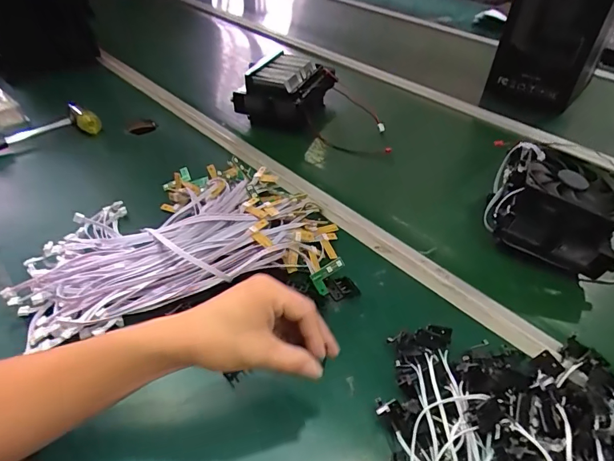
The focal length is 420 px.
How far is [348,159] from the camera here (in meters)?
0.71

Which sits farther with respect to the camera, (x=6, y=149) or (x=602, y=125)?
(x=602, y=125)

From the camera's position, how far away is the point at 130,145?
74.0cm

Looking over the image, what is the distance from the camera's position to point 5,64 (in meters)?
0.90

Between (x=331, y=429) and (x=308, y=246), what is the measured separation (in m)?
0.21

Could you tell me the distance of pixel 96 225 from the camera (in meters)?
0.54

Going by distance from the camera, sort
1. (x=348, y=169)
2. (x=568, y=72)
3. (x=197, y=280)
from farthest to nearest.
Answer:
(x=568, y=72), (x=348, y=169), (x=197, y=280)

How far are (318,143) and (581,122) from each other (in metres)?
0.68

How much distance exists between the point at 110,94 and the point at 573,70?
96.6 cm

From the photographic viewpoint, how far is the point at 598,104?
1.01 metres

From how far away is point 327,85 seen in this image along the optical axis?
85.4 centimetres

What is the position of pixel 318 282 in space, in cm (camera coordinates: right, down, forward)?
(1.3, 5.9, 48.5)

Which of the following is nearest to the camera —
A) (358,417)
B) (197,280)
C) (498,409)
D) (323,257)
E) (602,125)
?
(498,409)

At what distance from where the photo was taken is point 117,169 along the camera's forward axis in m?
0.71

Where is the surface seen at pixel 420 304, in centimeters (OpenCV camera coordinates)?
(12.5, 8.2, 46.9)

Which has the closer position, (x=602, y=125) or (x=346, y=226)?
(x=346, y=226)

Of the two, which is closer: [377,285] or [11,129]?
[377,285]

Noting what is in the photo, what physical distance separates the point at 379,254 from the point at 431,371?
0.586 feet

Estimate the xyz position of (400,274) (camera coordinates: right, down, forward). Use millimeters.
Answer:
(113, 53, 512)

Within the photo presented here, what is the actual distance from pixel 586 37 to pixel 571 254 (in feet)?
1.73

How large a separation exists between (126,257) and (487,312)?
0.41m

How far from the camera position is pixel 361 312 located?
468 millimetres

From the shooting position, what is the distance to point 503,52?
2.924 ft
